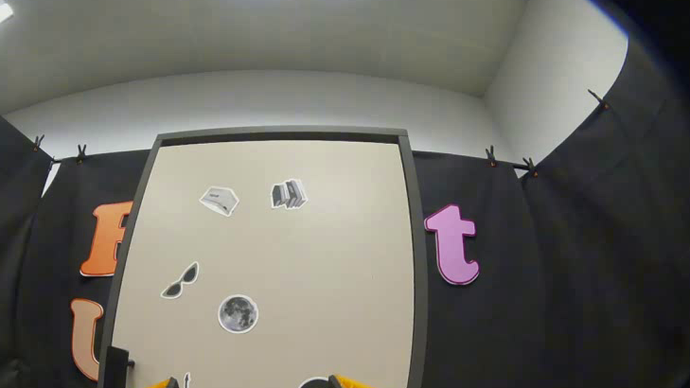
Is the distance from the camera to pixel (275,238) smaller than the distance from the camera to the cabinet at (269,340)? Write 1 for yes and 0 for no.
0
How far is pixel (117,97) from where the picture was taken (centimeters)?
182.2 centimeters
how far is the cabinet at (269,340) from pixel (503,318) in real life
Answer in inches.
29.0 inches
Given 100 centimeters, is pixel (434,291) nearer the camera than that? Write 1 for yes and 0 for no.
1
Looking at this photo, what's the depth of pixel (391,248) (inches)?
17.4 inches
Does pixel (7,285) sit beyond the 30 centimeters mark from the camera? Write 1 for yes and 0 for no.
1
